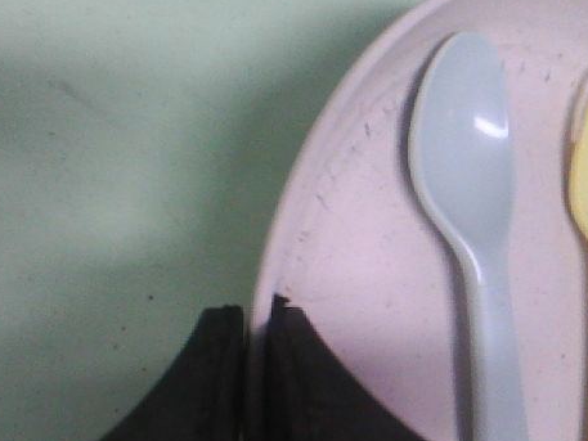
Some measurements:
How much distance separates the camera from the spot at (402,273) in centimetres?
~16.7 cm

Does the spot at (322,388) fall at a range of less than 12 cm from the camera?
Yes

I need to know if the spot at (408,1) is closer than 40 cm to the camera.
Yes

Give an estimate of the distance between the spot at (402,273) and the spot at (548,387). (Unit: centimetres)
~6.4 cm

Which is further off, the spot at (79,198) or the spot at (237,30)?
The spot at (237,30)

